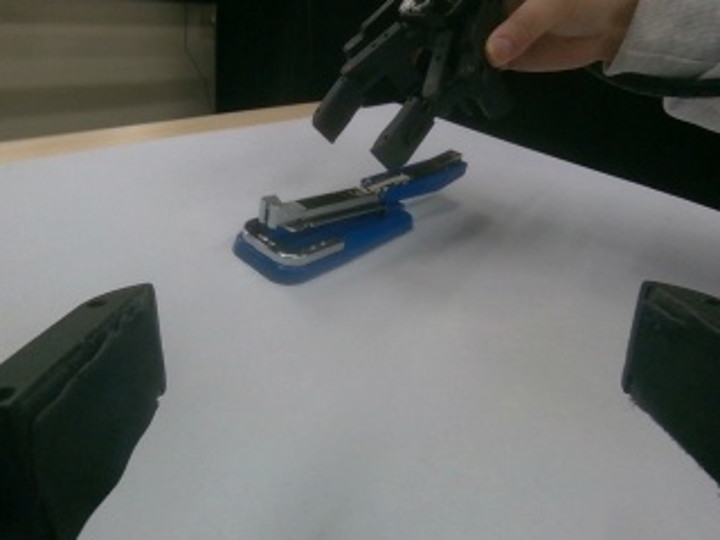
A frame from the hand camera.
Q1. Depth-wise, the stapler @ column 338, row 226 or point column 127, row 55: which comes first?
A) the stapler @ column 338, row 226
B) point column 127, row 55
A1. A

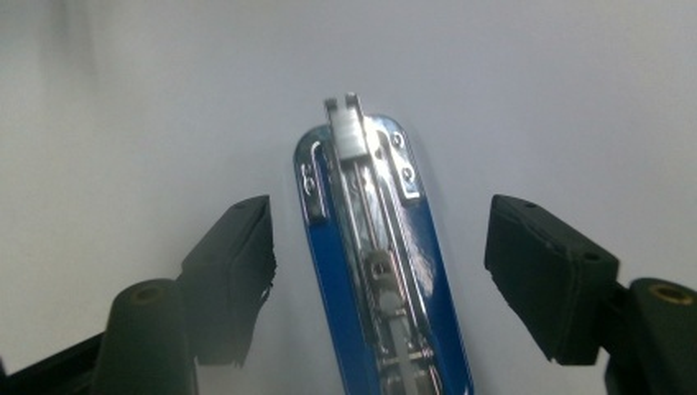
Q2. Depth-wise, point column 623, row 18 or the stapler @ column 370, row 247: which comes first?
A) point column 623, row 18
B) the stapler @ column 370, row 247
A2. B

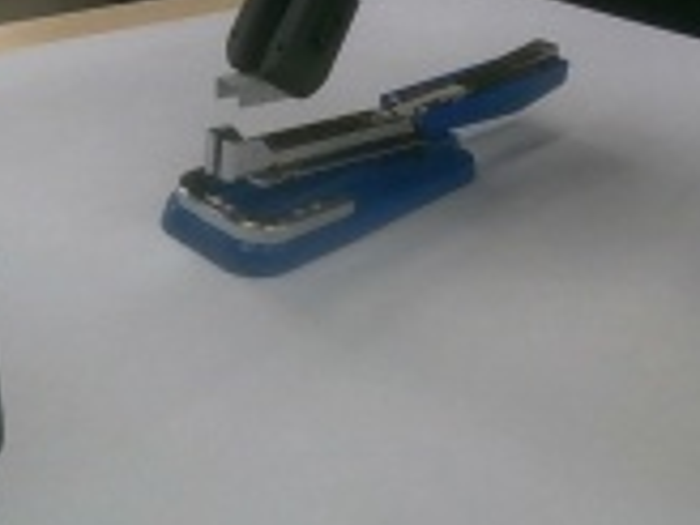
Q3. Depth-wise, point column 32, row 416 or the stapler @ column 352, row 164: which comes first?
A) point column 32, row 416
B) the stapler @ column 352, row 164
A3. A

